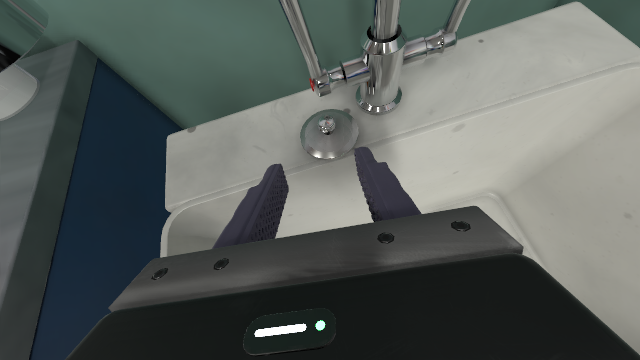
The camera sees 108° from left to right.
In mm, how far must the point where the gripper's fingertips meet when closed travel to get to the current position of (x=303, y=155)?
85

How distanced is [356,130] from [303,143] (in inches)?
2.42

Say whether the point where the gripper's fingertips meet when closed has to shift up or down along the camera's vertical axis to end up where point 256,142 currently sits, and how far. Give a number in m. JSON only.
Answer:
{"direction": "up", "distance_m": 0.038}

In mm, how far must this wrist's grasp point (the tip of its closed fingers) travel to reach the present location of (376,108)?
126

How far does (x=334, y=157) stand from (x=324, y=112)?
0.061m

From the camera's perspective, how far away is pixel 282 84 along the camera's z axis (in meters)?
0.671

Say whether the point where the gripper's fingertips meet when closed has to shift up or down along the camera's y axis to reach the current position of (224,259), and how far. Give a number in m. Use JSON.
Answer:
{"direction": "down", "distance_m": 0.033}

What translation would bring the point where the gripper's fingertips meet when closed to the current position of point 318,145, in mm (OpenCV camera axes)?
(-2, -30, 74)

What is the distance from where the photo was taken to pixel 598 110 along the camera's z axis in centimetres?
29.2

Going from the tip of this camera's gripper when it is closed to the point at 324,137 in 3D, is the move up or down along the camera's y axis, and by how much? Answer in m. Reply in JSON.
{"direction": "up", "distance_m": 0.039}

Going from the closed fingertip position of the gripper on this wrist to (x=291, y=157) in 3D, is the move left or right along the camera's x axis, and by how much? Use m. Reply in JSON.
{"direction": "left", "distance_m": 0.033}

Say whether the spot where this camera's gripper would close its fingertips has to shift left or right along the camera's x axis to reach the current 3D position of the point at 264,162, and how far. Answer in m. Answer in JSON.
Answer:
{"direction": "left", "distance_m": 0.065}

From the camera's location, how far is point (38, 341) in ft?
0.909

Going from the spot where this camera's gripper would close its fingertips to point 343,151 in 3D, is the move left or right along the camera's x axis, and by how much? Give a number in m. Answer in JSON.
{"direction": "right", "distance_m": 0.025}

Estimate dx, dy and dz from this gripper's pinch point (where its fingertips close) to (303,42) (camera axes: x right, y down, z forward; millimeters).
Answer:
(-14, -104, 5)

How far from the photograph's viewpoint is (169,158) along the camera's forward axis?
29.7 centimetres

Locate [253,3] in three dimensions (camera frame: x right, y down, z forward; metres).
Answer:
(-0.136, -0.360, 0.477)

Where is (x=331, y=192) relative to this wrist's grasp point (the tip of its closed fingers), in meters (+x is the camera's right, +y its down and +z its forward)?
(0.016, 0.026, 0.140)

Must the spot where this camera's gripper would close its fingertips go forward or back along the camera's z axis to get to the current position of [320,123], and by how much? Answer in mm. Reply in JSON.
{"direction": "forward", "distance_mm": 62}
